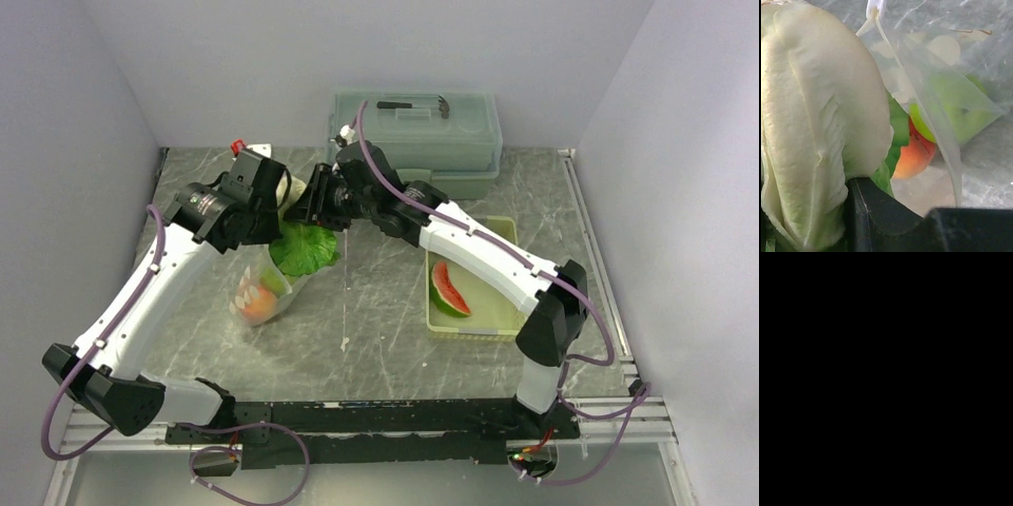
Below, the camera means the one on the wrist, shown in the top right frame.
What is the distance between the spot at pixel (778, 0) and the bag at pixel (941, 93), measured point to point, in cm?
approx 26.7 centimeters
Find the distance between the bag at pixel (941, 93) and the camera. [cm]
Close to 35.1 centimeters.
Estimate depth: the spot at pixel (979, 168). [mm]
Somewhere near 399 millimeters.
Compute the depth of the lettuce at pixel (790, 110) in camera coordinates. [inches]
3.5 inches or so.
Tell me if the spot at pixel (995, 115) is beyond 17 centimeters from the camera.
yes
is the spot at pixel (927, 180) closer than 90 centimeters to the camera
yes
